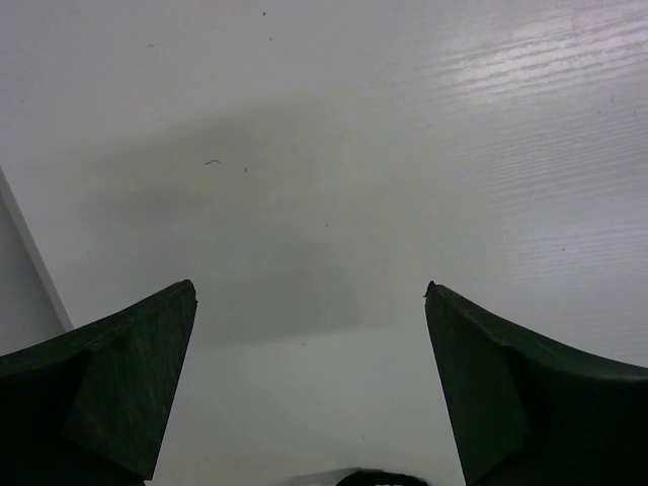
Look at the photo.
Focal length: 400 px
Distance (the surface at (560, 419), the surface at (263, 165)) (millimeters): 201
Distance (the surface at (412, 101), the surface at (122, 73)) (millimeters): 167
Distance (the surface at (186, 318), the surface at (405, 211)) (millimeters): 142
